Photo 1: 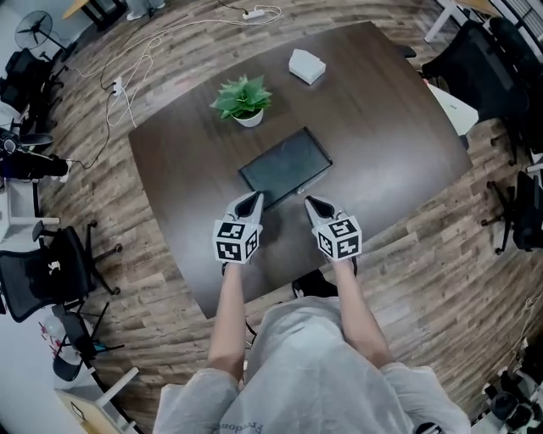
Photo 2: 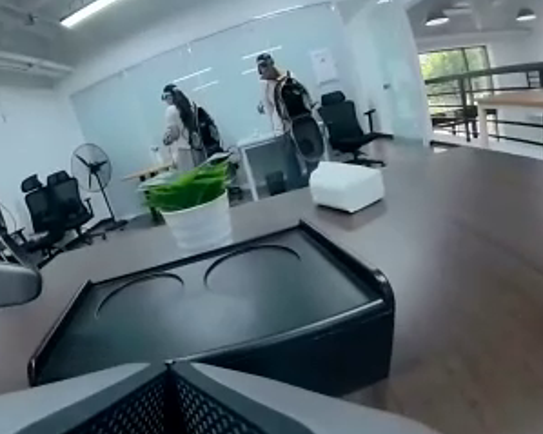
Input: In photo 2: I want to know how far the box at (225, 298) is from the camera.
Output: 0.20 metres or so.
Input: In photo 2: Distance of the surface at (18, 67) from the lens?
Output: That's 2.31 metres.
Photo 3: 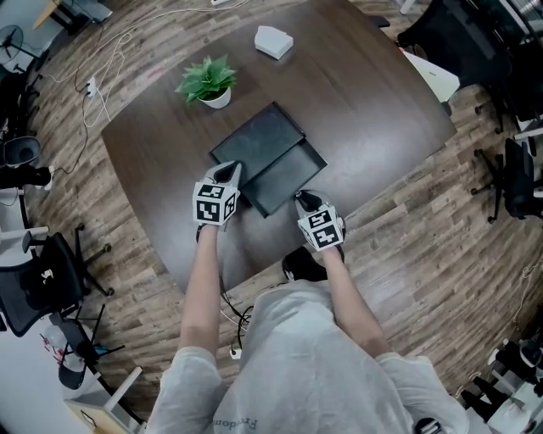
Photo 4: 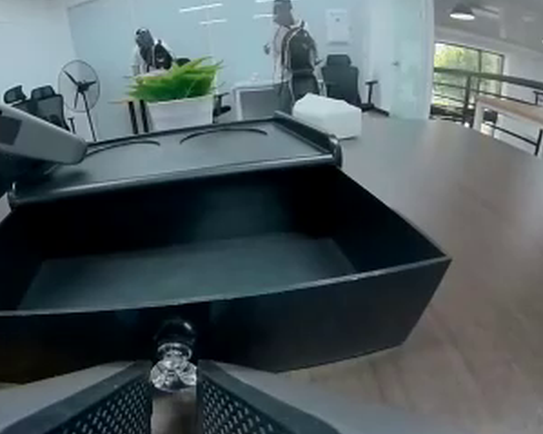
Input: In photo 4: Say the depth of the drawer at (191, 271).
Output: I'd say 0.18 metres.
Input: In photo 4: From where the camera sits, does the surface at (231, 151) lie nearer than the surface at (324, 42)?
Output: yes
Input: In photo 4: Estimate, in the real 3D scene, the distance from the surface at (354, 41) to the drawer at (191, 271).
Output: They're about 4.40 metres apart.
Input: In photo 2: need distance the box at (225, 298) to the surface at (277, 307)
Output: Around 0.04 metres, point to point.
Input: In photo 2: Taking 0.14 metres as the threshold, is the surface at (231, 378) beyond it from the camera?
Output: no
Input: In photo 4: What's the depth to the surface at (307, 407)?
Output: Close to 0.07 metres.
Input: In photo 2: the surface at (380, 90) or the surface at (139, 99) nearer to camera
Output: The surface at (139, 99), I think.
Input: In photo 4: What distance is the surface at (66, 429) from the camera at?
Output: 0.05 metres or so.
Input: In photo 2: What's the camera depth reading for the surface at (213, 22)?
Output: Around 3.40 metres.
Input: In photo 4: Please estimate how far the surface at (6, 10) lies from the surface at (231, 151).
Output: Best guess: 4.40 metres.
